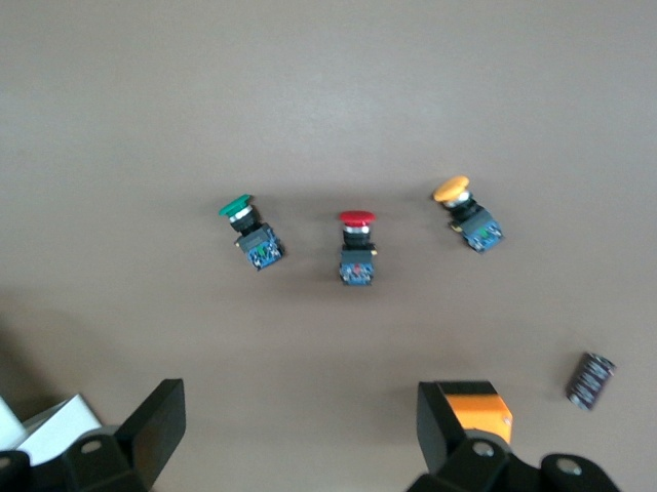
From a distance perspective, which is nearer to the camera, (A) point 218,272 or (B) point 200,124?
(B) point 200,124

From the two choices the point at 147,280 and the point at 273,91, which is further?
the point at 147,280

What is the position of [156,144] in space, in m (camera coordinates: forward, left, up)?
(0.432, 0.191, 0.113)

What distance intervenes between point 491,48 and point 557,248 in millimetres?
229

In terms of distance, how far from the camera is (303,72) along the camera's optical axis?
1.345 feet

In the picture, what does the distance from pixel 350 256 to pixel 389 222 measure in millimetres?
60

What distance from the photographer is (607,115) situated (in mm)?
411

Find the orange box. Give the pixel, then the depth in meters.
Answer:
[477,405], 0.448 meters

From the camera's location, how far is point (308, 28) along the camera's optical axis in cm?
40.0

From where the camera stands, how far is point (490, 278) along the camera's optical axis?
45.8cm

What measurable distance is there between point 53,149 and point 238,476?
18.45 inches

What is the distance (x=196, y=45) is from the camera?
1.333ft

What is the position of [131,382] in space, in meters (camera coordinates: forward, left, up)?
(0.504, 0.255, -0.173)

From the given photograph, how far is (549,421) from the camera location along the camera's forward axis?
1.648 feet

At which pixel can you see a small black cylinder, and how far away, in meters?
(591, 379), 0.462 meters

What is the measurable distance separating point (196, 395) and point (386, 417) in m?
0.245

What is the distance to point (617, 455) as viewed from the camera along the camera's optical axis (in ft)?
1.679

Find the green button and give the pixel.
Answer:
(250, 231)

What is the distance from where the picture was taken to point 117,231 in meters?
0.457

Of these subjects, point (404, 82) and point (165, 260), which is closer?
point (404, 82)
